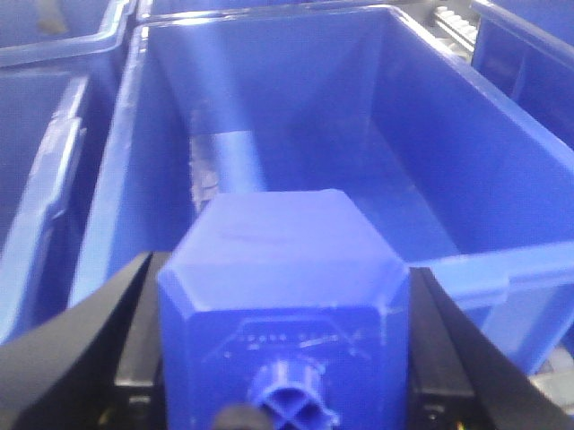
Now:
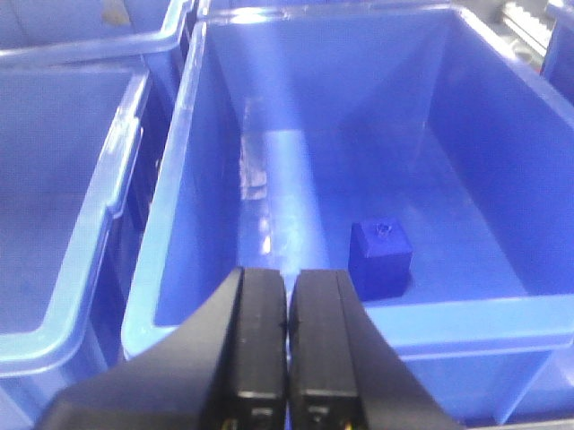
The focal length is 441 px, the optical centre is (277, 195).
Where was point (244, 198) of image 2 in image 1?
[195, 199]
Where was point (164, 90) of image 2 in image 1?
[105, 90]
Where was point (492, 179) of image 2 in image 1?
[432, 166]
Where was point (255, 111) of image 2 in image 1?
[202, 113]
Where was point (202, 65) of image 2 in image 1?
[144, 65]
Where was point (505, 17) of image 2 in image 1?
[438, 20]
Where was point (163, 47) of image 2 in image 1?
[103, 49]
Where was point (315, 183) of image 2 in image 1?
[266, 180]
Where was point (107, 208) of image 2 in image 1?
[47, 206]
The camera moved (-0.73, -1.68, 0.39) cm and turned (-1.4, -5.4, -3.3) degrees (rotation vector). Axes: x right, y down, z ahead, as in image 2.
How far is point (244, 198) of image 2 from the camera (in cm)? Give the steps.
Match in image 1: (195, 199)
Lens distortion: small
Corrected for the turn = (195, 199) rotated by (1.4, 5.4, 3.3) degrees = (238, 185)
Disparity in y = 185 - 198 = -13 px
Pixels from centre = 185 - 195 = -10 px
Depth = (focal length × move down - pixels from centre × move ahead) / disparity = (441 × (-1.68) - (-10) × 0.39) / (-13) = (-740.88 - (-3.9)) / (-13) = -736.98 / (-13) = 56.7 cm
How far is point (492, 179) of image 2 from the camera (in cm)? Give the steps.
Match in image 1: (432, 166)
Lens distortion: small
Corrected for the turn = (432, 166) rotated by (1.4, 5.4, 3.3) degrees = (483, 164)
Disparity in y = 164 - 179 = -15 px
Pixels from centre = 164 - 195 = -31 px
Depth = (focal length × move down - pixels from centre × move ahead) / disparity = (441 × (-1.68) - (-31) × 0.39) / (-15) = (-740.88 - (-12.09)) / (-15) = -728.79 / (-15) = 48.6 cm
